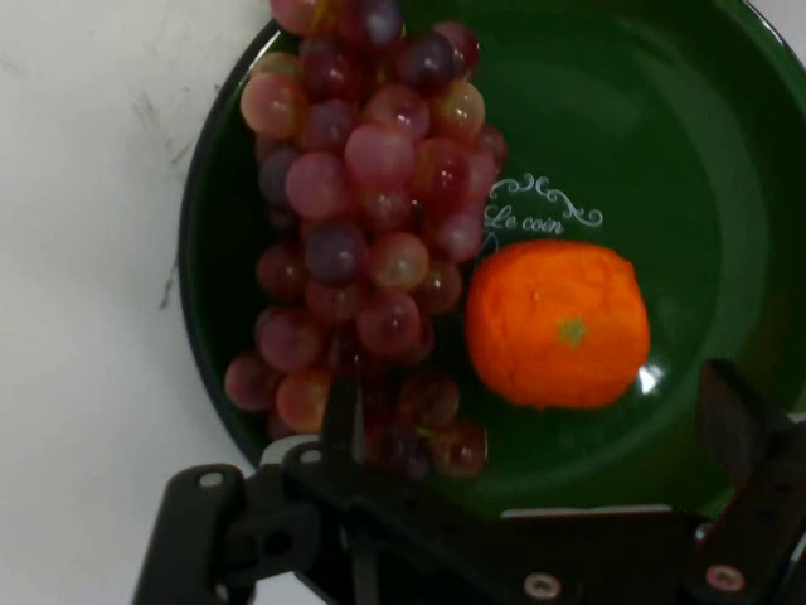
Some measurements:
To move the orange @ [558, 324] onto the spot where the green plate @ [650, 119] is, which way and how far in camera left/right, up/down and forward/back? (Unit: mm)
40 to the right, 71 up, 39 forward
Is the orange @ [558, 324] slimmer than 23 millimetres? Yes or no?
No.
